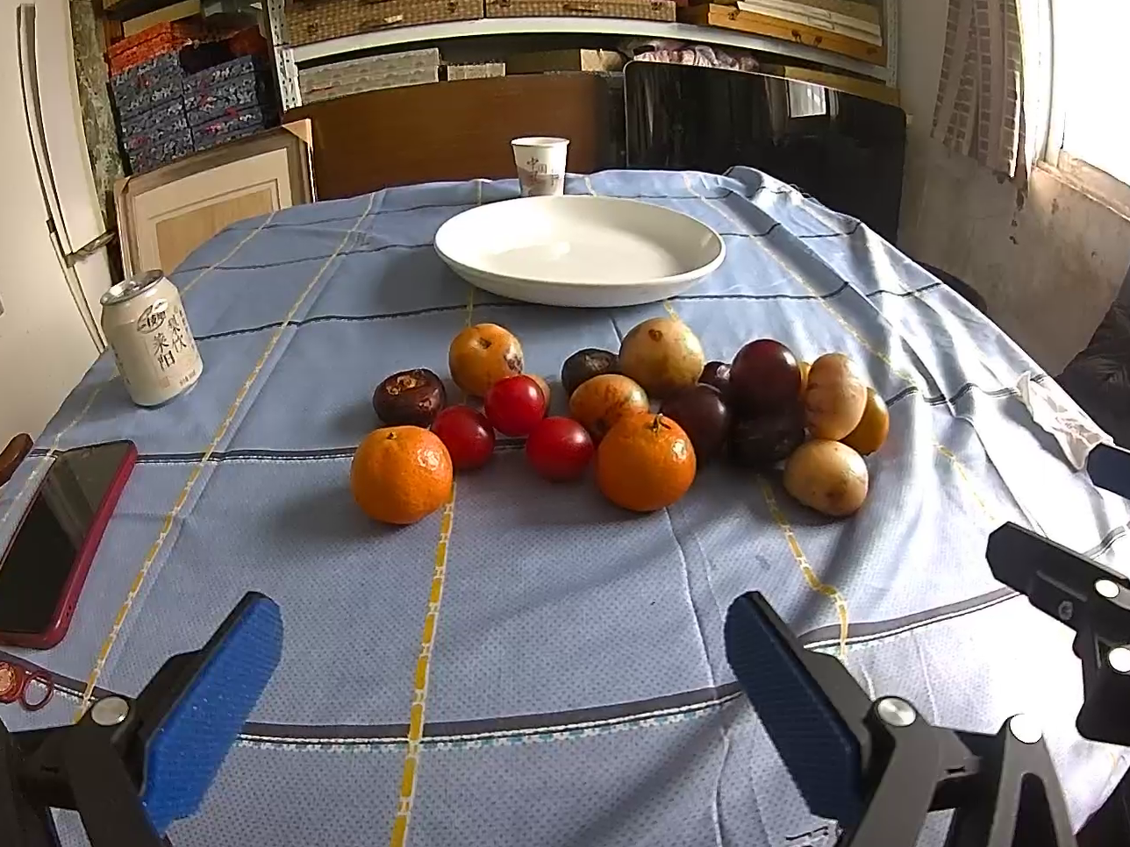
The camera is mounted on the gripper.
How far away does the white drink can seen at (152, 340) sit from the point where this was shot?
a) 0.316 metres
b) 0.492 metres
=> a
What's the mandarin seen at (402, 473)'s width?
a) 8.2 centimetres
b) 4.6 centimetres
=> b
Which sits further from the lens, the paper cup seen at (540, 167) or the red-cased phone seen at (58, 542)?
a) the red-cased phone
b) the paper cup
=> b
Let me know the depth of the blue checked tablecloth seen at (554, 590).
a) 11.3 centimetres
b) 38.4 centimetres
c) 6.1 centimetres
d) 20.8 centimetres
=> d
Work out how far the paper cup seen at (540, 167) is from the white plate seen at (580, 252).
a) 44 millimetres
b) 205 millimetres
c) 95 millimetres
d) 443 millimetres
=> b
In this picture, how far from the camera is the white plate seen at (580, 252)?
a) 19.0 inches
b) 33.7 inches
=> a
